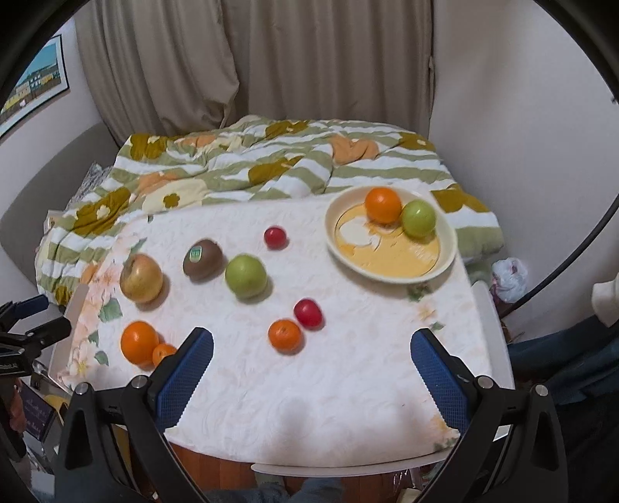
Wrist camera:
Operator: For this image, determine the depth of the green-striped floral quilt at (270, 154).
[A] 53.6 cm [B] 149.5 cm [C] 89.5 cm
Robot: C
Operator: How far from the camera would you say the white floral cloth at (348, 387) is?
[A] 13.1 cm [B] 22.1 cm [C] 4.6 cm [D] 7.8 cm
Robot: B
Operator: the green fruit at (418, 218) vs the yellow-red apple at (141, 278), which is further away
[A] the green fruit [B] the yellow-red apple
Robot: A
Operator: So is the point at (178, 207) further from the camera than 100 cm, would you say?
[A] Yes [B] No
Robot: B
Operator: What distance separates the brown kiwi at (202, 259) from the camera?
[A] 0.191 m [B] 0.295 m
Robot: B
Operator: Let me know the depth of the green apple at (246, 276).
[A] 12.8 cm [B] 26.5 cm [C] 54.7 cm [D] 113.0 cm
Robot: B
